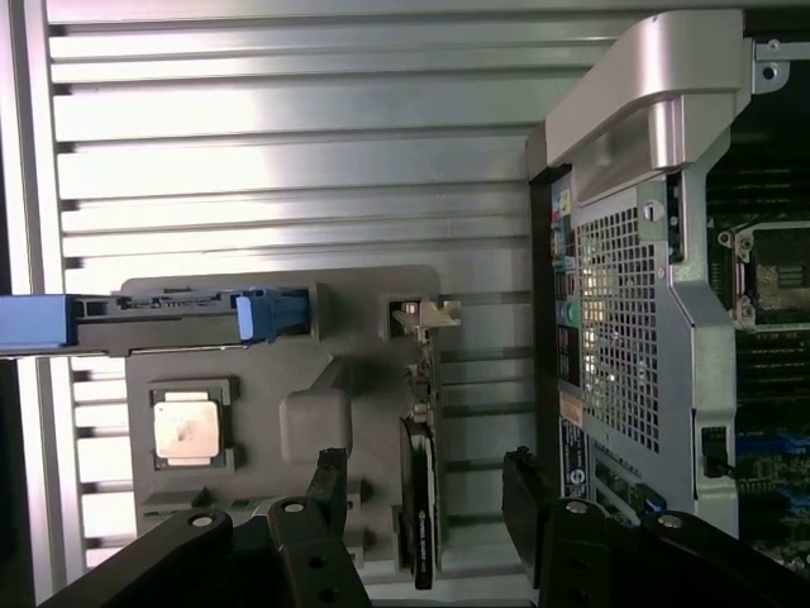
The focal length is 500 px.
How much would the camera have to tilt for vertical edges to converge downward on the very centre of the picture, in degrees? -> 2°
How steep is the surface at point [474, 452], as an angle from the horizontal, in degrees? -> 0°
